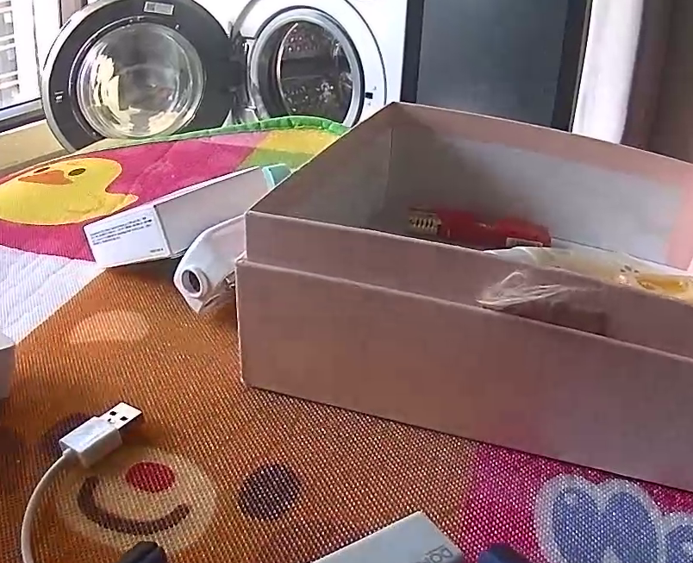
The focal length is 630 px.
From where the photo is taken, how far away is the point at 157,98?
5.370 feet

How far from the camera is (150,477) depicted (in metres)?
0.191

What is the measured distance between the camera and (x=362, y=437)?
0.700 ft

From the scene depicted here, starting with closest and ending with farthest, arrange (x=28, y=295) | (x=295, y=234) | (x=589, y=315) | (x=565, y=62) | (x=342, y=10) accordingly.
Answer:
(x=589, y=315) → (x=295, y=234) → (x=28, y=295) → (x=565, y=62) → (x=342, y=10)

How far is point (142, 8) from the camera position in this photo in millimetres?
1456

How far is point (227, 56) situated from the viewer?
1595 mm

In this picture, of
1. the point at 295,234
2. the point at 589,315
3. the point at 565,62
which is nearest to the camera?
the point at 589,315

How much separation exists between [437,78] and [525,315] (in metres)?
1.198

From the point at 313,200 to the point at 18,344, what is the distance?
0.463ft

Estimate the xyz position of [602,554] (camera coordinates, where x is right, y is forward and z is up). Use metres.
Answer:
(0.079, 0.171, -0.079)

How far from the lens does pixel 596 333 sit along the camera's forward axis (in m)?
0.184

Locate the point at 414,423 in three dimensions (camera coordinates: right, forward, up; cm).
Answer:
(2.4, 21.9, -4.9)

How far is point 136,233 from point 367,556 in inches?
7.53

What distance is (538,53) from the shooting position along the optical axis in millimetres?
1138

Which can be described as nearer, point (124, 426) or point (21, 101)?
point (124, 426)

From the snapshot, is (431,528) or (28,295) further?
(28,295)

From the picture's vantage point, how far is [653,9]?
1037 mm

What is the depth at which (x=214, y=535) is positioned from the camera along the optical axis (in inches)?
6.76

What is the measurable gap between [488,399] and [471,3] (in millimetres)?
1163

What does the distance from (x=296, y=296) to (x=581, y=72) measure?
1.088m

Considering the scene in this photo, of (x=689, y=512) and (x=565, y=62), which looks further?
(x=565, y=62)

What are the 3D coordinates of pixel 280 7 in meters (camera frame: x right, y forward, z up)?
(-0.152, 1.476, 0.678)

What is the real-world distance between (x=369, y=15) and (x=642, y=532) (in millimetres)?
1325
